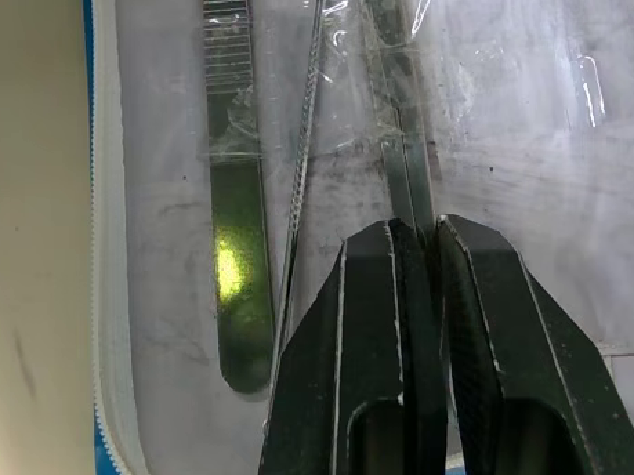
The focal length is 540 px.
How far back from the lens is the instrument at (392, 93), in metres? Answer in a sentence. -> The distance from the camera to the instrument at (392, 93) is 0.111 m.
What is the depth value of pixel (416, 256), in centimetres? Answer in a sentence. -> From the lens, pixel (416, 256) is about 9.0 cm away.
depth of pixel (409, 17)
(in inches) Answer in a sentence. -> Measured from the camera, pixel (409, 17) is 4.5 in away.
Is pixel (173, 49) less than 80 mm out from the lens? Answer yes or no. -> no
